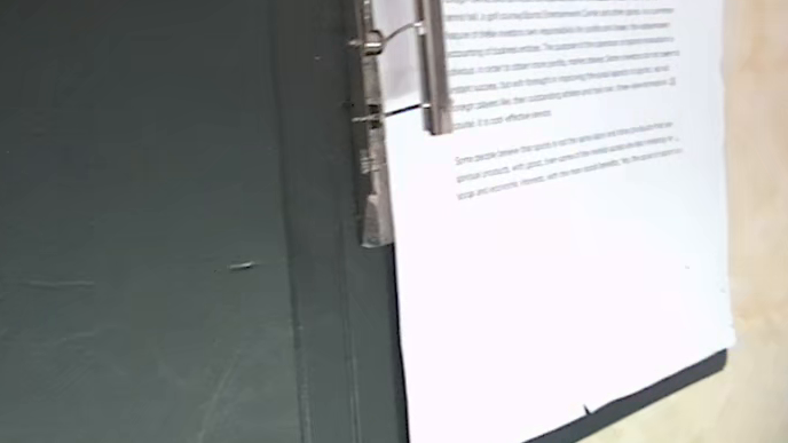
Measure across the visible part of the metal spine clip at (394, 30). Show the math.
Real size ≈ 3.2 cm
Endpoints: (349, 34), (443, 27)
Apparent size = √((443 − 349)² + (34 − 27)²) = 94 px
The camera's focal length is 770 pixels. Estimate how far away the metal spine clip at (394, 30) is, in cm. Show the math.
Depth = focal length × real size / apparent size = 770 × 3.2 / 94 = 26.2 cm
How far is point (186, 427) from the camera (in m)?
0.236
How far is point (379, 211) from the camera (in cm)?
27.3
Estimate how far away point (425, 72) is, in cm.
26.5
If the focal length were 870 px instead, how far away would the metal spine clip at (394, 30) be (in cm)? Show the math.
Depth = focal length × real size / apparent size = 870 × 3.2 / 94 = 29.6 cm
